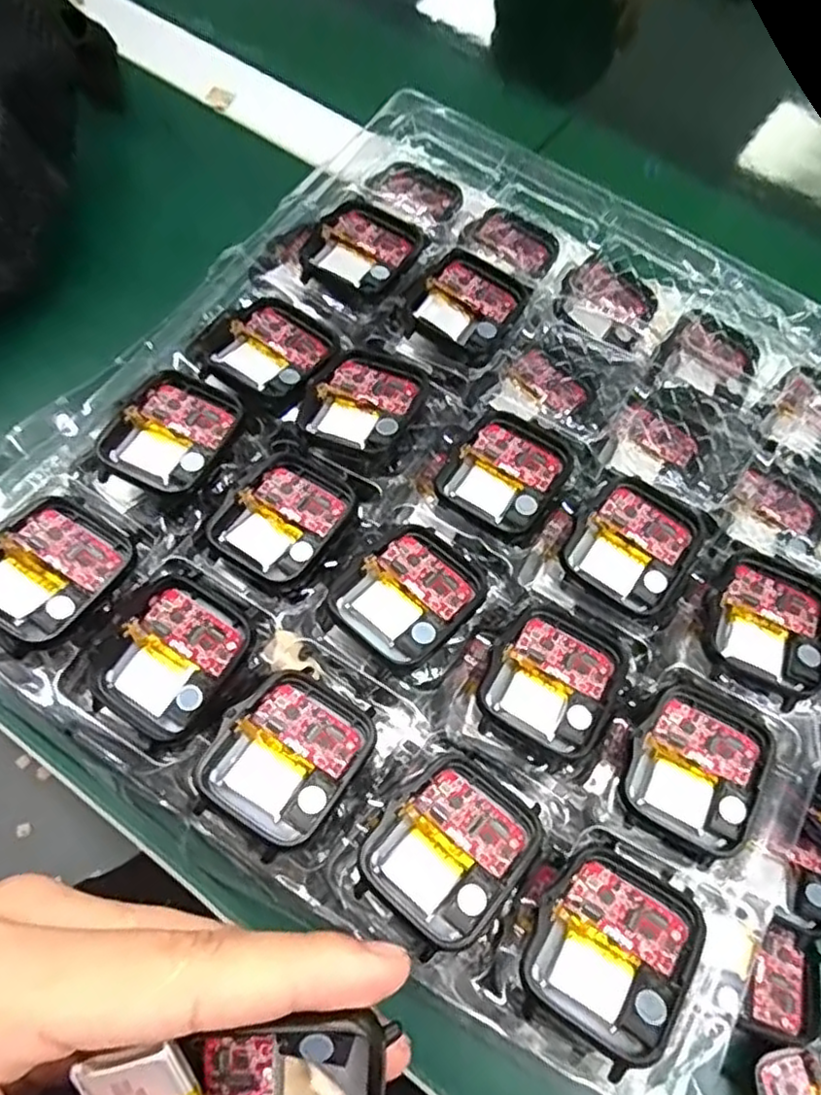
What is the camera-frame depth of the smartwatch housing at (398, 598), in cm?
20.5
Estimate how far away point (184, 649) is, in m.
0.190
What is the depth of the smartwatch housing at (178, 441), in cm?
22.1
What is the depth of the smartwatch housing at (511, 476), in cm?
23.0
